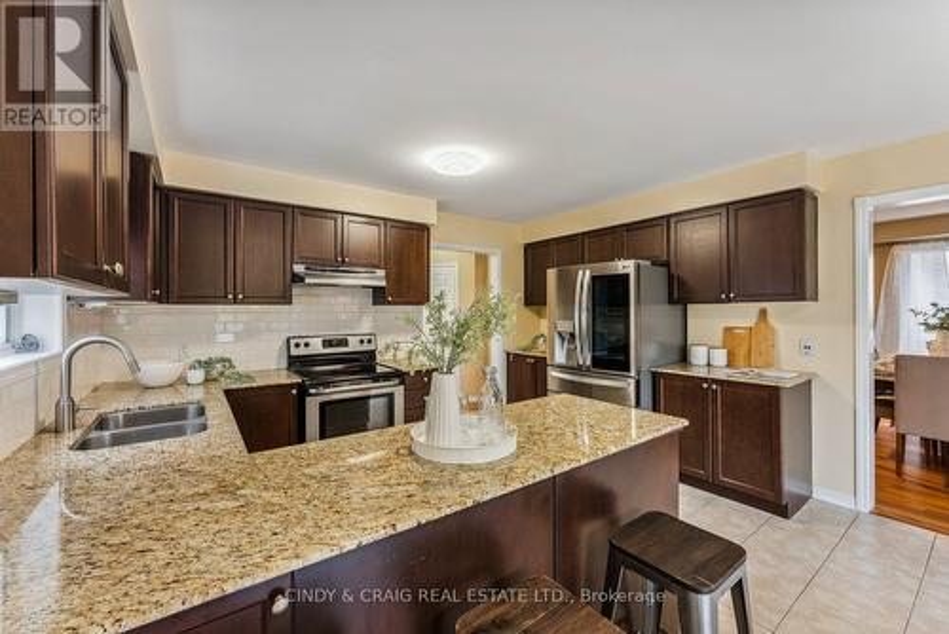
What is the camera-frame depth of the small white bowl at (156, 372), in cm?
267.5
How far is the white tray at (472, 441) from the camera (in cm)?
137.0
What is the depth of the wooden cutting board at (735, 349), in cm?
341.2
